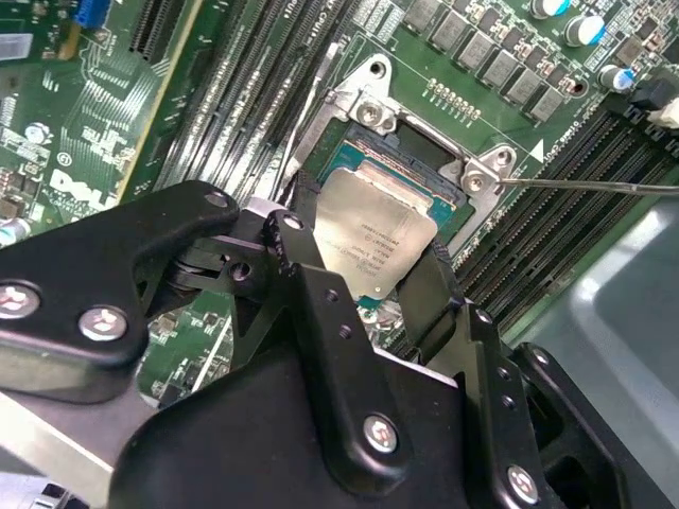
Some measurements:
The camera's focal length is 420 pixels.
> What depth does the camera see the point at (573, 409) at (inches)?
The camera is 3.9 inches from the point at (573, 409).
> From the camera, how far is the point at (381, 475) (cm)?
Approximately 5.8 centimetres.
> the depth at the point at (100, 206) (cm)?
16.7 centimetres from the camera.
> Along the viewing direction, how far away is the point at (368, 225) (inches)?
The camera is 5.8 inches from the point at (368, 225).
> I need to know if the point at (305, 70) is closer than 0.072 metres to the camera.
Nope
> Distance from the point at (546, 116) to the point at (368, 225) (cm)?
Close to 7.1 centimetres.
